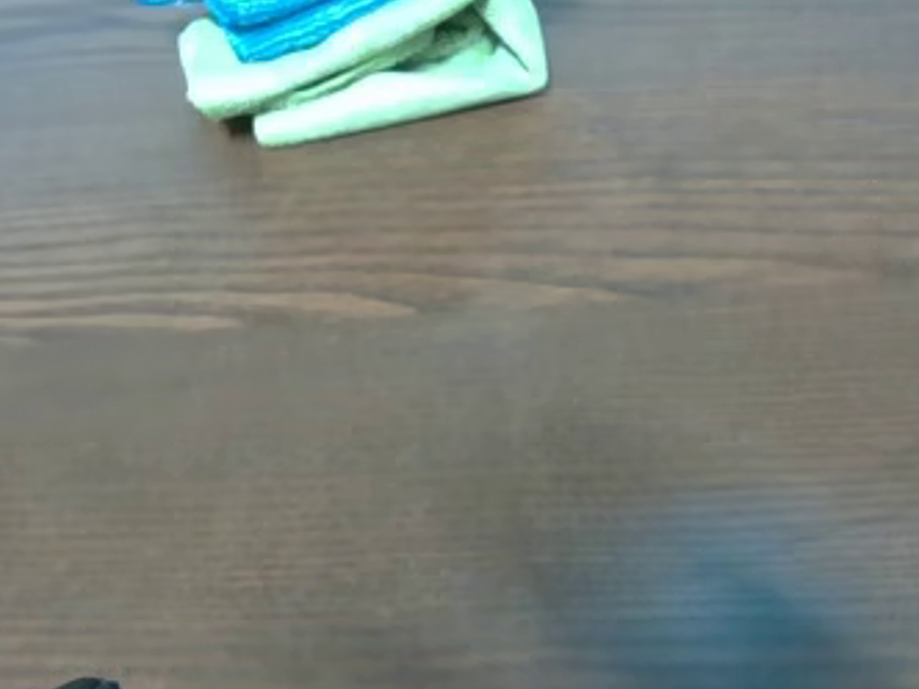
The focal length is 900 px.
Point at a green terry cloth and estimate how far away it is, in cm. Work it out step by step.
Pixel: (438, 53)
Opposite edges: (190, 93), (537, 25)
Span in the image = sqrt((537 - 190)^2 + (93 - 25)^2) = 354 px
Real span: about 14.9 cm
Distance = focal length * real span / span in the image = 900 * 14.9 / 354 = 37.9 cm
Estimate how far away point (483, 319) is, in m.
0.31
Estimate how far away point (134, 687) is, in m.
0.23
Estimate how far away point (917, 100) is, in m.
0.38
